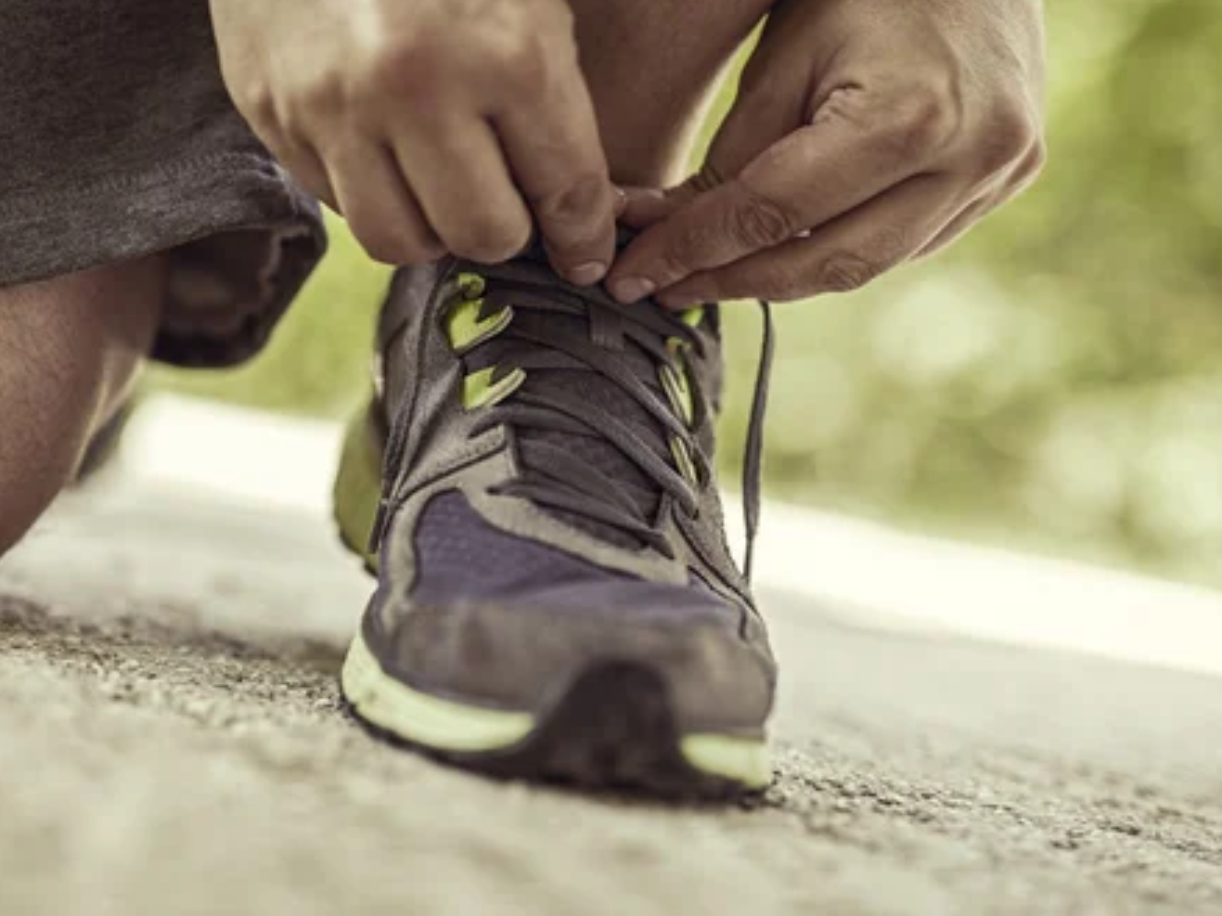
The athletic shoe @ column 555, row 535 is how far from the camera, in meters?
Roughly 0.626 meters.

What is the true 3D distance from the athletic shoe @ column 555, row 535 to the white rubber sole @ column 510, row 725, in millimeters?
Roughly 71 millimeters.

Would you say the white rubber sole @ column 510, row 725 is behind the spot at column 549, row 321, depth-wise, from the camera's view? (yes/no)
No.

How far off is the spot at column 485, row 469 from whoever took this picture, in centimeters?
Roughly 65.6 centimeters.

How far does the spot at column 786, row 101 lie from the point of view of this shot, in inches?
Roughly 27.7 inches.

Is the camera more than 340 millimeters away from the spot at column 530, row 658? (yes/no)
Yes.

